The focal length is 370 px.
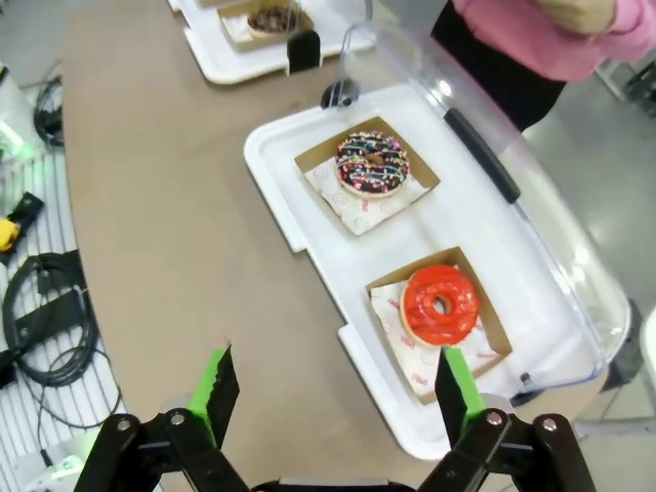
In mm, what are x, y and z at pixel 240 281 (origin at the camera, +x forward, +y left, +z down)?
(420, 101, 32)

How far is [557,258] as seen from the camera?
0.273m

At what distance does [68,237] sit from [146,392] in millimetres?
385

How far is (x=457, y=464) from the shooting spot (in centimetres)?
7.4

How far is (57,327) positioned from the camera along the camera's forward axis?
0.492 m

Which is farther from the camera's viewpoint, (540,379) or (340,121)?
(340,121)

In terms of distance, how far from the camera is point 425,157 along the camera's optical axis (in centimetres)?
50.2

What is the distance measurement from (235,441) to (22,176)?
71.1 cm

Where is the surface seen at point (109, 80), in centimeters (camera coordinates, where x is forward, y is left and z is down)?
(52.0, 38.3, -30.2)

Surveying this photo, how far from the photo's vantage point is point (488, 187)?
49.7 centimetres

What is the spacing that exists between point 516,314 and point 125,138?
0.599 metres

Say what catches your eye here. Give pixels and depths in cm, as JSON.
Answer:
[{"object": "dark sprinkled donut", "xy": [373, 161], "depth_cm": 45.6}, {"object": "red donut", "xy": [442, 303], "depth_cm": 41.0}]

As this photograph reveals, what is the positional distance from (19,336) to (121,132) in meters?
0.395

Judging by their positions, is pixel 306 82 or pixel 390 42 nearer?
pixel 390 42

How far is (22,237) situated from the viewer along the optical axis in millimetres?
548

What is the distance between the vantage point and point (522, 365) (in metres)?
0.400

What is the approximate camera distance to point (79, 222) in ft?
1.393

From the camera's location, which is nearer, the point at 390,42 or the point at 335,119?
the point at 390,42
